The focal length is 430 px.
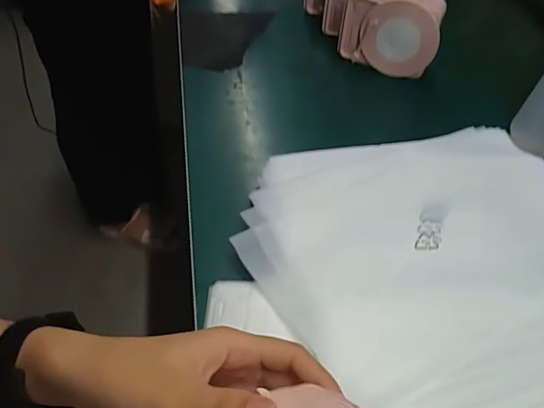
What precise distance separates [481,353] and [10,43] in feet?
6.537

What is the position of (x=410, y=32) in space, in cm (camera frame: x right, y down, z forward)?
(17.6, -21.5, 54.2)

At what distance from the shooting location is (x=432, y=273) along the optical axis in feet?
1.243

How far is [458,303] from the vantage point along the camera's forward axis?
35.2 cm

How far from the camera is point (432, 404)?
28.2 cm

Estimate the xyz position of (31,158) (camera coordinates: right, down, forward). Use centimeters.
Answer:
(-99.5, -18.4, 186.3)

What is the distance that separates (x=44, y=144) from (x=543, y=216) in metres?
1.901

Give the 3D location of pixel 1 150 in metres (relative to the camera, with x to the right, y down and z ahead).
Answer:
(-1.103, -0.216, 1.841)

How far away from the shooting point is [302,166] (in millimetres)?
472

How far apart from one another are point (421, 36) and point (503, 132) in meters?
0.156

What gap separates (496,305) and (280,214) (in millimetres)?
206

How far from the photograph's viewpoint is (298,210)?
0.423 meters

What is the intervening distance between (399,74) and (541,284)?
347 millimetres

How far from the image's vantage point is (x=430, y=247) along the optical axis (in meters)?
0.399

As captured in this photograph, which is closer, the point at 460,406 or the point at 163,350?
the point at 163,350

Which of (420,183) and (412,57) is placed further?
(412,57)

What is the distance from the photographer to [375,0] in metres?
0.551

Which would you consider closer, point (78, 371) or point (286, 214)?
point (78, 371)

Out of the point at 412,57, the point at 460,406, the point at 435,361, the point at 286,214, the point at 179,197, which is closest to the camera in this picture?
the point at 460,406

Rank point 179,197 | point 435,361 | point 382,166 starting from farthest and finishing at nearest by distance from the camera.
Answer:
point 179,197
point 382,166
point 435,361

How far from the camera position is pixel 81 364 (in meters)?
0.236

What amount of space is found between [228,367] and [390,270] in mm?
198

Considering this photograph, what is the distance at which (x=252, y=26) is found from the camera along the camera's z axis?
687mm
